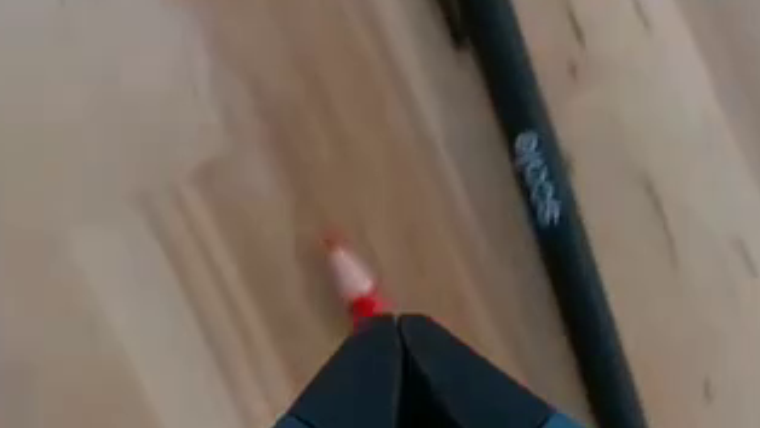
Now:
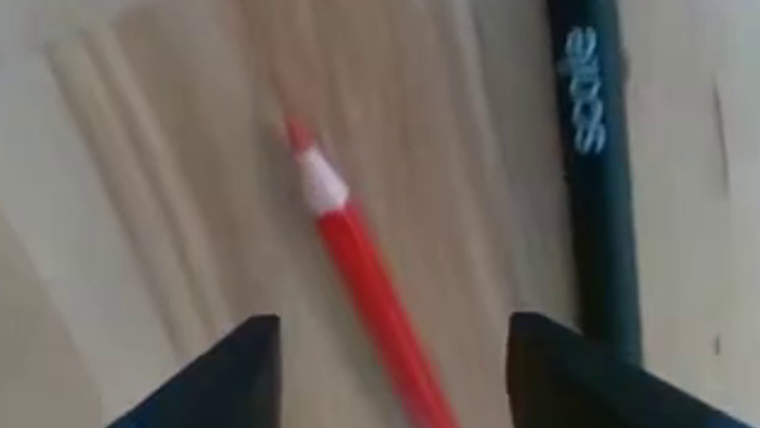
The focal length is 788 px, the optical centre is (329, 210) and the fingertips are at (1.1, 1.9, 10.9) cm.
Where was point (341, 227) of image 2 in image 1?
[369, 308]
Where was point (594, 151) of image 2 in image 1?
[553, 221]
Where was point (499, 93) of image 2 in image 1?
[476, 192]
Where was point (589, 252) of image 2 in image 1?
[570, 306]
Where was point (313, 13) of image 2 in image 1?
[332, 151]
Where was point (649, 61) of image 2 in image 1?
[584, 155]
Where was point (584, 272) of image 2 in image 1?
[570, 324]
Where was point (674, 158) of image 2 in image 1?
[623, 226]
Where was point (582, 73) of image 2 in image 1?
[531, 164]
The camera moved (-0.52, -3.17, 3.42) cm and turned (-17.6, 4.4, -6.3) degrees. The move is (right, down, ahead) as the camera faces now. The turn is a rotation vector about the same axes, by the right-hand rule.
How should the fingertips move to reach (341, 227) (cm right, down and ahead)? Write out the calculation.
Match in image 1: (369, 308)
Lens distortion: small
With the camera's turn undone = (369, 308) rotated by (17.6, -4.4, 6.3) degrees = (311, 65)
Parallax in y = 65 - 227 = -162 px
Pixels from centre = 65 - 210 = -145 px
Depth = (focal length * move down - pixels from centre * move ahead) / parallax = (788 * (-3.17) - (-145) * 3.42) / (-162) = (-2497.96 - (-495.9)) / (-162) = -2002.06 / (-162) = 12.4 cm
Right of the camera = (x - centre x) * depth / focal length = (341 - 329) * 12.4 / 788 = 0.2 cm
Down from the camera = (y - centre y) * depth / focal length = (227 - 210) * 12.4 / 788 = 0.3 cm
From the fingertips = (right, down, depth) - fingertips = (0.2, 0.3, 12.4) - (1.1, 1.9, 10.9) = (-0.9, -1.6, 1.5) cm
Is that point where the fingertips would close? no
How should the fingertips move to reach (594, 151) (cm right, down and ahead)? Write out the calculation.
Match in image 1: (553, 221)
Lens distortion: small
With the camera's turn undone = (553, 221) rotated by (17.6, -4.4, 6.3) degrees = (507, -3)
Parallax in y = -3 - 151 = -154 px
Pixels from centre = -3 - 210 = -213 px
Depth = (focal length * move down - pixels from centre * move ahead) / parallax = (788 * (-3.17) - (-213) * 3.42) / (-154) = (-2497.96 - (-728.46)) / (-154) = -1769.5 / (-154) = 11.5 cm
Right of the camera = (x - centre x) * depth / focal length = (594 - 329) * 11.5 / 788 = 3.9 cm
Down from the camera = (y - centre y) * depth / focal length = (151 - 210) * 11.5 / 788 = -0.9 cm
From the fingertips = (right, down, depth) - fingertips = (3.9, -0.9, 11.5) - (1.1, 1.9, 10.9) = (2.8, -2.8, 0.6) cm
Is that point where the fingertips would close? no
